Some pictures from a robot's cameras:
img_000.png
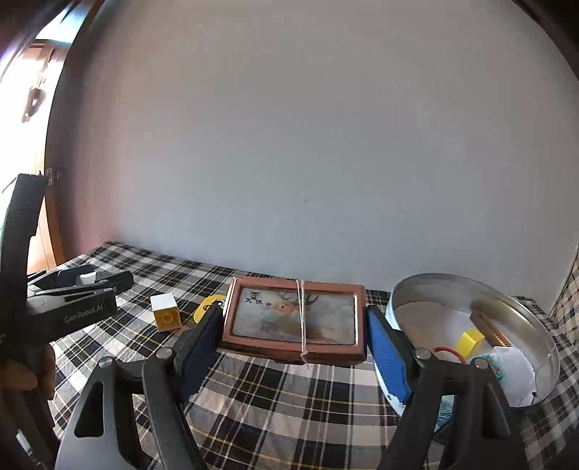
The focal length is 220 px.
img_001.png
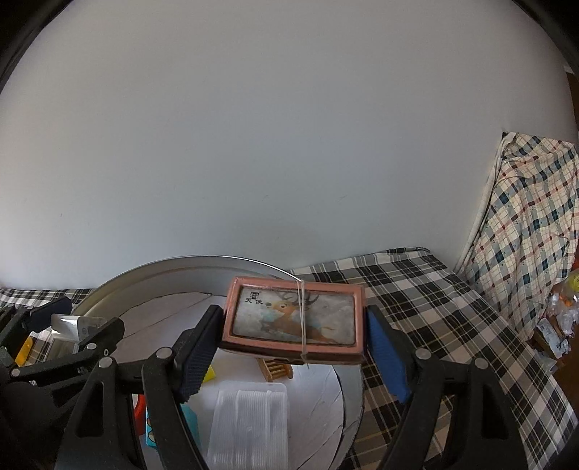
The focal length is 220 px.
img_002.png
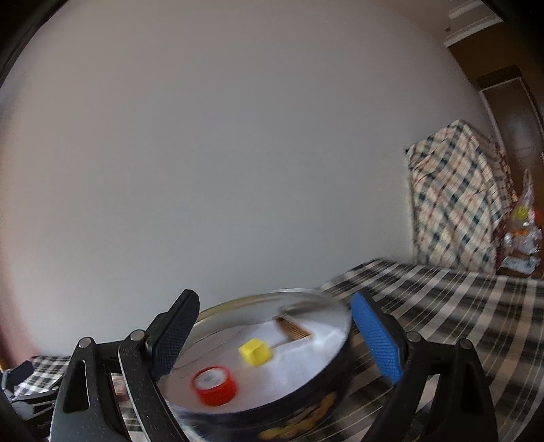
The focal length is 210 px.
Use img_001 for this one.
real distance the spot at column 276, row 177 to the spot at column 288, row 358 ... 21.9 cm
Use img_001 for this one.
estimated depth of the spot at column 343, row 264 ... 33.4 cm
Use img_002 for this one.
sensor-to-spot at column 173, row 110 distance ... 34.6 cm
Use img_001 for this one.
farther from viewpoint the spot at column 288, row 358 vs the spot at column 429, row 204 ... the spot at column 429, row 204
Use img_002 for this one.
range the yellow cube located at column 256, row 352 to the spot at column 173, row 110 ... 46.1 cm
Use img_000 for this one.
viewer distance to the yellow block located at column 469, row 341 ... 17.8 cm
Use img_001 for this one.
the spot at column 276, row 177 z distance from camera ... 26.5 cm
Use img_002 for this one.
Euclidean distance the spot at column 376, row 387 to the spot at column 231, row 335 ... 25.7 cm
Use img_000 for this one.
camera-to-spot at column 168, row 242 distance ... 42.7 cm
